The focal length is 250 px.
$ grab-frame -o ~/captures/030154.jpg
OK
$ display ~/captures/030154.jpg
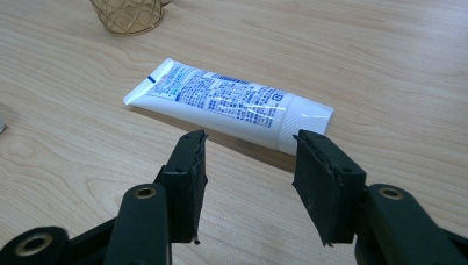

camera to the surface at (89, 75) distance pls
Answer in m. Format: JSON {"answer_m": 0.235}
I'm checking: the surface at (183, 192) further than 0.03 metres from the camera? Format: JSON {"answer": true}
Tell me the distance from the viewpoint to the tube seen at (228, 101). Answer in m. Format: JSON {"answer_m": 0.168}
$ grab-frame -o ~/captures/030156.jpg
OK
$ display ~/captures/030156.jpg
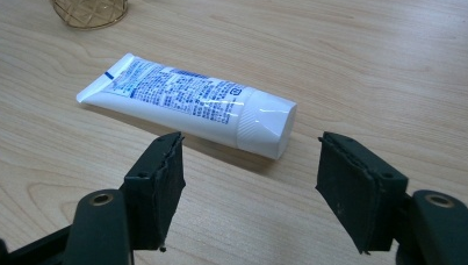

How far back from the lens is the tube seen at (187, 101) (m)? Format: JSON {"answer_m": 0.154}
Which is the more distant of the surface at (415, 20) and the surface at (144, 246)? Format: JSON {"answer": "surface at (415, 20)"}
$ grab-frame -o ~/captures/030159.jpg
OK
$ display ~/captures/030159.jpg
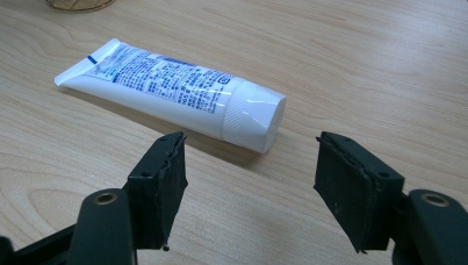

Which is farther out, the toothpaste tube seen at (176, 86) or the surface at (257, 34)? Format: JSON {"answer": "surface at (257, 34)"}
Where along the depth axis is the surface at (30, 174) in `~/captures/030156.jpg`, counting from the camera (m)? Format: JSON {"answer_m": 0.157}
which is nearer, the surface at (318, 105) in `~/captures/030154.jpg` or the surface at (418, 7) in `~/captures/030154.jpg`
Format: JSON {"answer": "surface at (318, 105) in `~/captures/030154.jpg`"}
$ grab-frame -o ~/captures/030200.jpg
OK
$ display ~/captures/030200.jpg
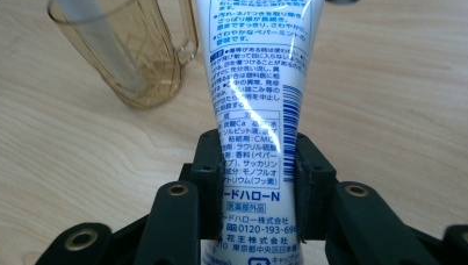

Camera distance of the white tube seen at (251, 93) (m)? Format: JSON {"answer_m": 0.079}
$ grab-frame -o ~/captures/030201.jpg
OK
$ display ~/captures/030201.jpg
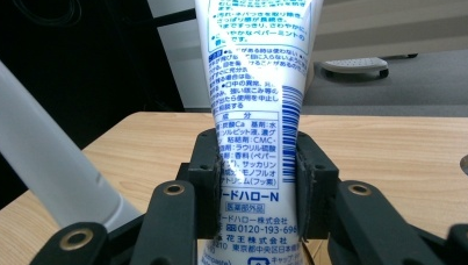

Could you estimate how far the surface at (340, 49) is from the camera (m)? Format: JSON {"answer_m": 1.147}
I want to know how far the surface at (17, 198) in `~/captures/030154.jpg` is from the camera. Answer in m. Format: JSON {"answer_m": 0.163}
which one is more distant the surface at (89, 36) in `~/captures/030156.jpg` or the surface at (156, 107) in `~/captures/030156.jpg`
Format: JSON {"answer": "surface at (89, 36) in `~/captures/030156.jpg`"}
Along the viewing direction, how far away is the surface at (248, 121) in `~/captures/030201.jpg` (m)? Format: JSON {"answer_m": 0.081}
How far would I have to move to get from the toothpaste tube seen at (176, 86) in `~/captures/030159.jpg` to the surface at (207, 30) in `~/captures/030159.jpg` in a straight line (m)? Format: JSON {"answer_m": 0.117}
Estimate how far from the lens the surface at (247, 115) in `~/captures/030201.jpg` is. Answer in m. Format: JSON {"answer_m": 0.082}
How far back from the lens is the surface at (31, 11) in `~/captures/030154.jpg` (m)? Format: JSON {"answer_m": 0.310}
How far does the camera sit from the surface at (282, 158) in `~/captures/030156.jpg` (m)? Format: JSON {"answer_m": 0.166}
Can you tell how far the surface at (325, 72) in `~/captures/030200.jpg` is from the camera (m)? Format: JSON {"answer_m": 0.240}
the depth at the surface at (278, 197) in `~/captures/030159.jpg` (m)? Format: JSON {"answer_m": 0.144}
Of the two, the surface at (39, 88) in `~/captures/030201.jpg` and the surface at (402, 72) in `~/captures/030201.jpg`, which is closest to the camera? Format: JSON {"answer": "surface at (39, 88) in `~/captures/030201.jpg`"}
